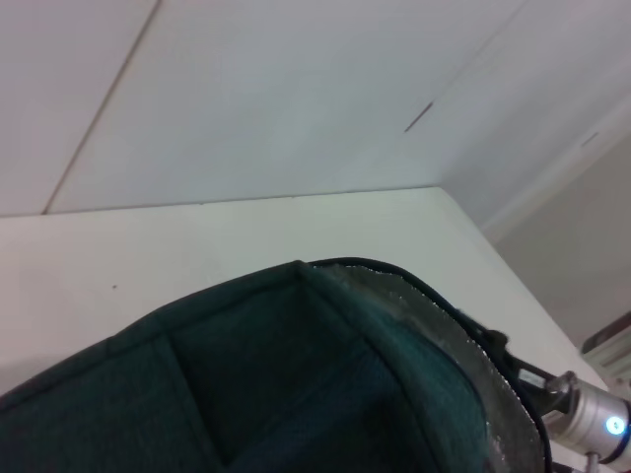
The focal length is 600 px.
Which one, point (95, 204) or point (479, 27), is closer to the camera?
point (95, 204)

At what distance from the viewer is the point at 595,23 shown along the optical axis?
0.676 m

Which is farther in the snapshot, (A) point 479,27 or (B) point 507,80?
(B) point 507,80

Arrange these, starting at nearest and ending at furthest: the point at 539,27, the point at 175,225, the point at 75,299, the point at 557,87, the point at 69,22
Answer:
the point at 69,22, the point at 75,299, the point at 175,225, the point at 539,27, the point at 557,87

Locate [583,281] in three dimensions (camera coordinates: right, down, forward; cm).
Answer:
(63.8, 9.8, 141.3)

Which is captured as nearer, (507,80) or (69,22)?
(69,22)

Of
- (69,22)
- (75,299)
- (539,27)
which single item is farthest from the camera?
(539,27)

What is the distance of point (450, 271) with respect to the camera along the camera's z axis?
2.521 ft

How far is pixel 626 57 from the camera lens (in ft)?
2.778

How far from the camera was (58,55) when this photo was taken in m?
0.320

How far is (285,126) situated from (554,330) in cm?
54.8

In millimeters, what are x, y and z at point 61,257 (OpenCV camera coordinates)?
(-171, 13, 418)

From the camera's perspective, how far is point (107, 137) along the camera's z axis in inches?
15.71

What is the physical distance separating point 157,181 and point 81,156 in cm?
8.3

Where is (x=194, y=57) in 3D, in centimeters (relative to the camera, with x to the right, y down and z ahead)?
(-7.2, -11.4, 37.8)

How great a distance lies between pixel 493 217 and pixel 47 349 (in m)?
1.073

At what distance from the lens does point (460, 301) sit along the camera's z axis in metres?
0.735

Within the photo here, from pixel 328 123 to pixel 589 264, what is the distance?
1069 mm

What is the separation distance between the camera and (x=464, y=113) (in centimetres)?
71.0

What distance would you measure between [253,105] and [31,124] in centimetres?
16.4

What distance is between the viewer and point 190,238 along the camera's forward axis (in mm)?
510

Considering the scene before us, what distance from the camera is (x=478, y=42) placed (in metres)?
0.568
